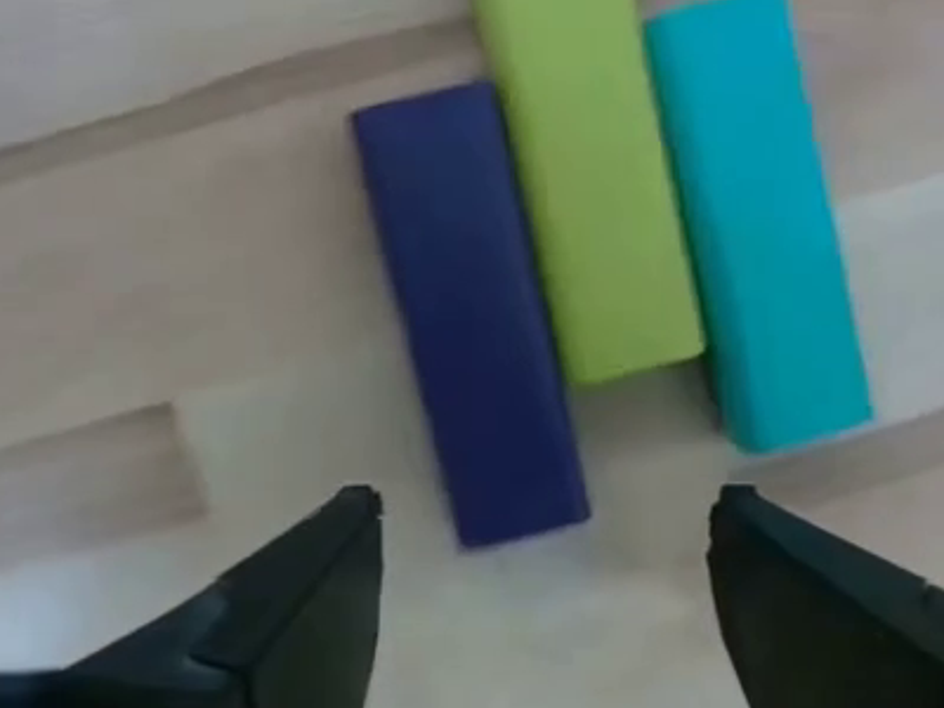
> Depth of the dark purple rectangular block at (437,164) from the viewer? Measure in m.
about 0.123m
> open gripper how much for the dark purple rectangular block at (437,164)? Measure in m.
about 0.023m
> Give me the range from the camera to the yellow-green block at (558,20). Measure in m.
about 0.121m
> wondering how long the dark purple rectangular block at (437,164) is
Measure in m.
about 0.074m
